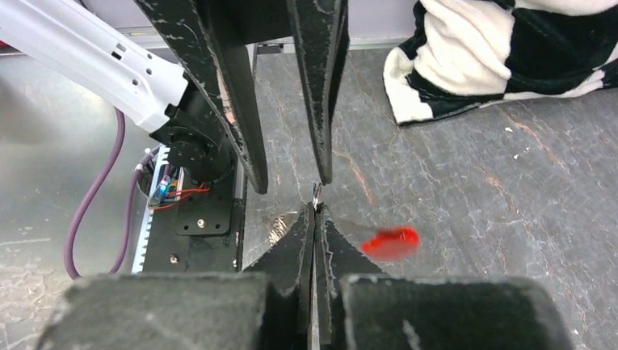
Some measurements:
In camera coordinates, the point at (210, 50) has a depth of 12.7 cm.
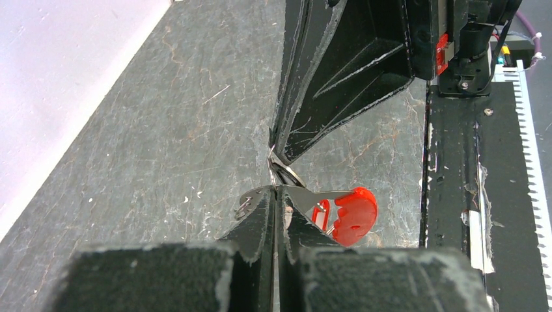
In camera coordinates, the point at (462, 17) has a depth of 12.3 cm.
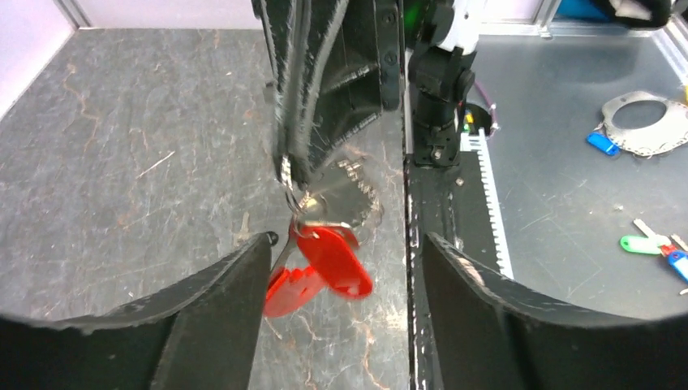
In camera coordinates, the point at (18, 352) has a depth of 4.1 cm.
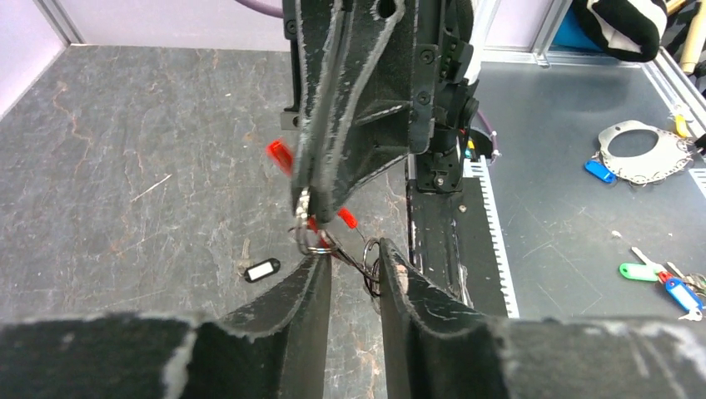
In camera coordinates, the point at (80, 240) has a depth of 49.0 cm.
